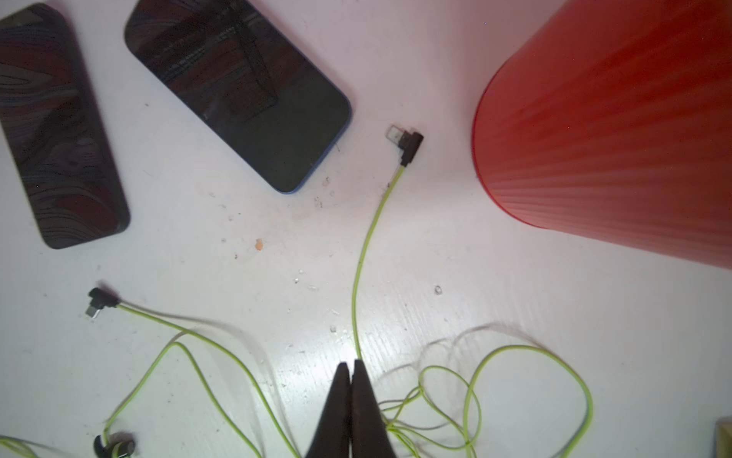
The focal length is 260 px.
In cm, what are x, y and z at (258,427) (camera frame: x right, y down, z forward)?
(-8.5, 14.4, 19.8)

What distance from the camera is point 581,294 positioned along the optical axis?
17.4 centimetres

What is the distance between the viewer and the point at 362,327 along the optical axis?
18.5 cm

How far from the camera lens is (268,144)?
169 mm

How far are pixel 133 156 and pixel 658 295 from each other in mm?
364

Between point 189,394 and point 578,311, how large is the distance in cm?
28.8

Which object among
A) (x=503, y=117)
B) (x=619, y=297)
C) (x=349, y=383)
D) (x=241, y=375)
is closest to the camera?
(x=349, y=383)

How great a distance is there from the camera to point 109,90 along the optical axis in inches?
6.92

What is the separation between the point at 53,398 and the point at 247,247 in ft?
0.73

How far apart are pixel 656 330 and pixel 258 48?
30.4 cm

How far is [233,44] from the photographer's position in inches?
6.41

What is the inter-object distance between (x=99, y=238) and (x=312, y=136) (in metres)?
0.18

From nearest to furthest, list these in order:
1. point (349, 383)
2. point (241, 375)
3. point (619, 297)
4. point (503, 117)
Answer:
point (349, 383), point (503, 117), point (619, 297), point (241, 375)

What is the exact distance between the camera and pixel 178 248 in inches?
7.32

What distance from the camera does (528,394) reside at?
0.18 m

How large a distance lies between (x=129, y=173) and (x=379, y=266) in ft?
0.64

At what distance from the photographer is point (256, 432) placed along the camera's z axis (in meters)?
0.20

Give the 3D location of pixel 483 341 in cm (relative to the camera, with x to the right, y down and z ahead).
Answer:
(8.0, 7.2, 18.1)

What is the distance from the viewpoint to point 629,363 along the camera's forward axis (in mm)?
177

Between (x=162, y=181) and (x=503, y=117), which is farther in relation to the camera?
(x=162, y=181)

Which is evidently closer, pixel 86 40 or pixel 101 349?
pixel 86 40

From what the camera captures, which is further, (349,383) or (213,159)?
(213,159)

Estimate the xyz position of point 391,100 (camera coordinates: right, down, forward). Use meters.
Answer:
(0.016, -0.077, 0.167)
